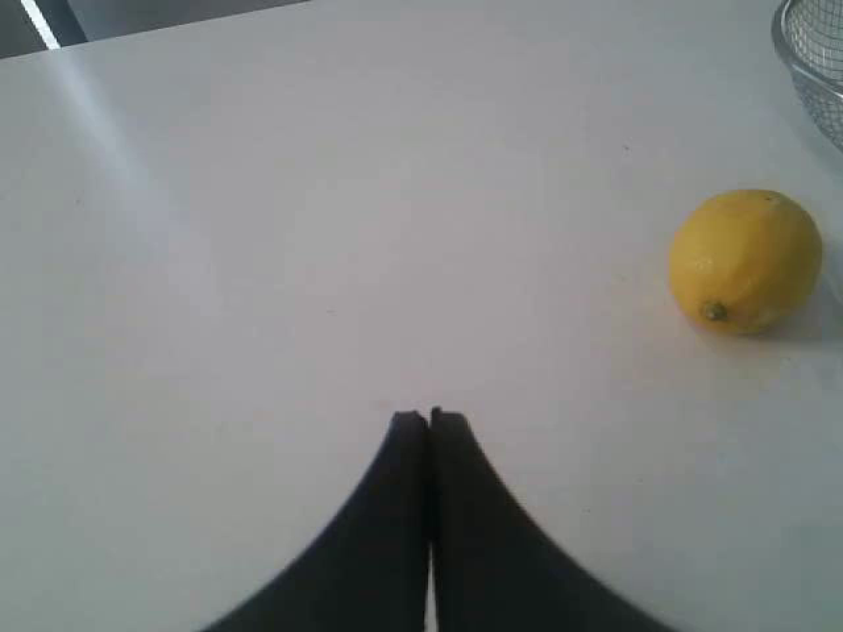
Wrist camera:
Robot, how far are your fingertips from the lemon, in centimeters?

18.0 cm

